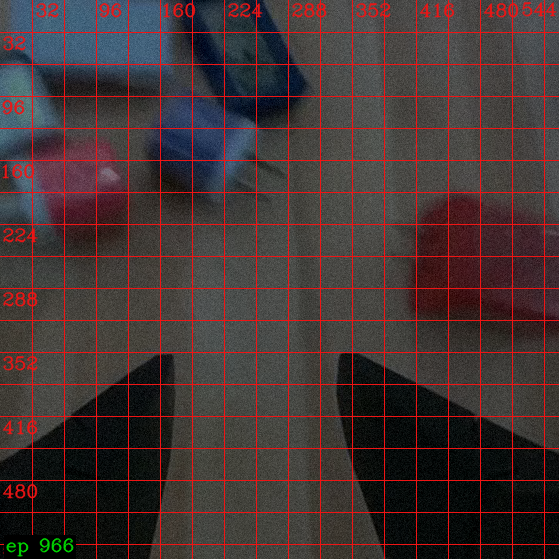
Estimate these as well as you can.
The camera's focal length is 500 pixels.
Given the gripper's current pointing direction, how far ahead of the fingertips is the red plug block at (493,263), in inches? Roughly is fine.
3 inches along the approach axis.
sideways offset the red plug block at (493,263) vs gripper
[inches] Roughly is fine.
Should be 4 inches right.
